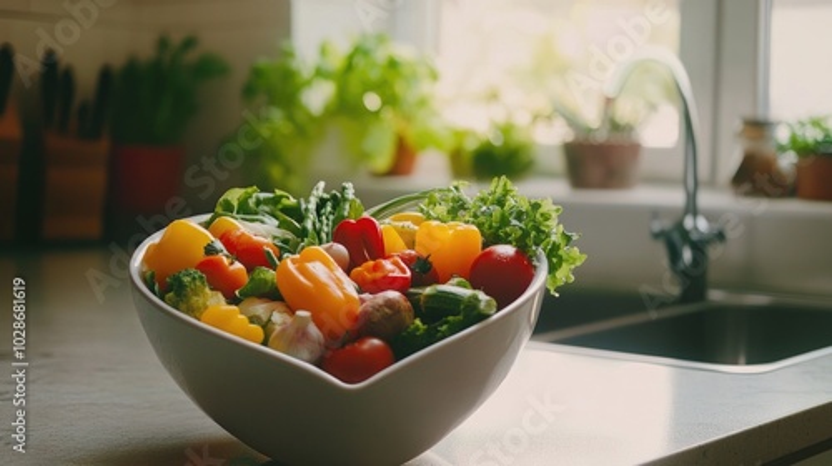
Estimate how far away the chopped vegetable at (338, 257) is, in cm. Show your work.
Endpoints: (323, 244), (347, 270)
Real size ≈ 3.2 cm
Size in the image = √((347 - 323)² + (270 - 244)²) = 35 px
Focal length ≈ 1800 px
Depth = focal length · real size / size in the image = 1800 · 3.2 / 35 = 164.6 cm
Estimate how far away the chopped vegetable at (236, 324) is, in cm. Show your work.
Endpoints: (203, 312), (264, 337)
Real size ≈ 5.6 cm
Size in the image = √((264 - 203)² + (337 - 312)²) = 66 px
Depth = focal length · real size / size in the image = 1800 · 5.6 / 66 = 152.7 cm
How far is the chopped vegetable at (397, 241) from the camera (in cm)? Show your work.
Endpoints: (389, 224), (394, 254)
Real size ≈ 2.9 cm
Size in the image = √((394 - 389)² + (254 - 224)²) = 30 px
Depth = focal length · real size / size in the image = 1800 · 2.9 / 30 = 174.0 cm
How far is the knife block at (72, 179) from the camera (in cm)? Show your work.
Endpoints: (74, 137), (71, 239)
Real size ≈ 16.8 cm
Size in the image = √((74 - 71)² + (239 - 137)²) = 102 px
Depth = focal length · real size / size in the image = 1800 · 16.8 / 102 = 296.5 cm
